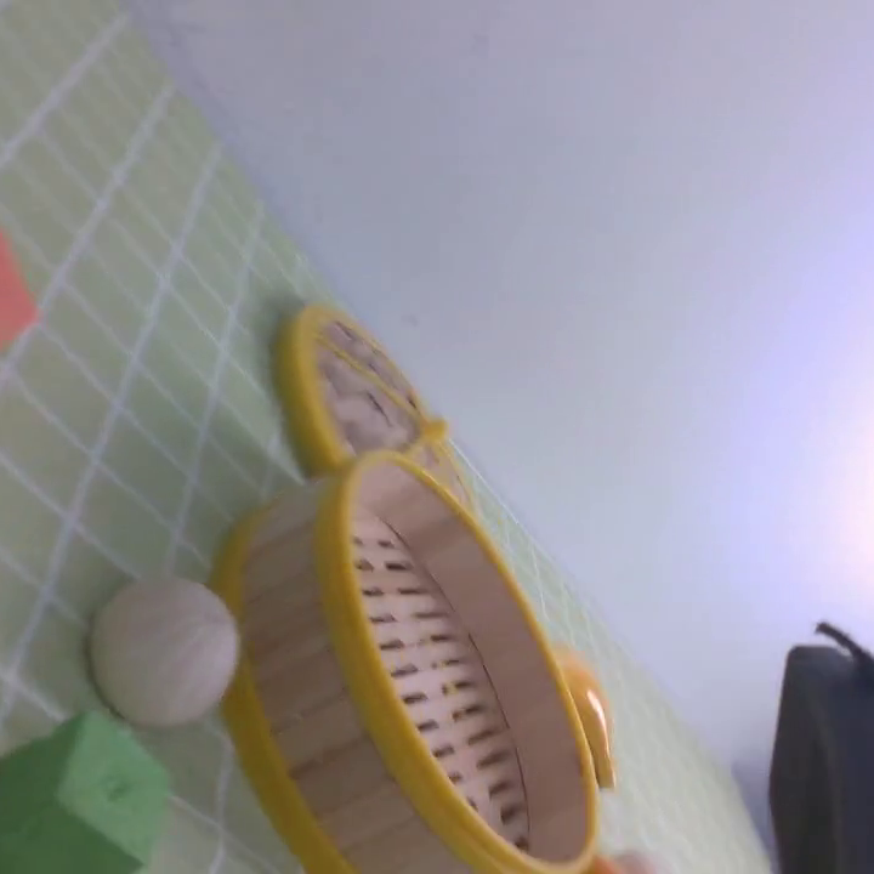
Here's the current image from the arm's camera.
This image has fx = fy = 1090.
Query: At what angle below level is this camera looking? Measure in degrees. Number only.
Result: 16
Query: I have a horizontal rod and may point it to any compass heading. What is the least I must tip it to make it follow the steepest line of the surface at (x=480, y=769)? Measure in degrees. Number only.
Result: 1
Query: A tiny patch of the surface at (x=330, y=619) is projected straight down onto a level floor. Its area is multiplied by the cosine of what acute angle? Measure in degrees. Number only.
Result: 89
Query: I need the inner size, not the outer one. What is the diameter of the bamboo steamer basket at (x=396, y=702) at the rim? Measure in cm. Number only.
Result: 21.5
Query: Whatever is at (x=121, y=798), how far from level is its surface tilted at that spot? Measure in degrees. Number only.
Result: 2
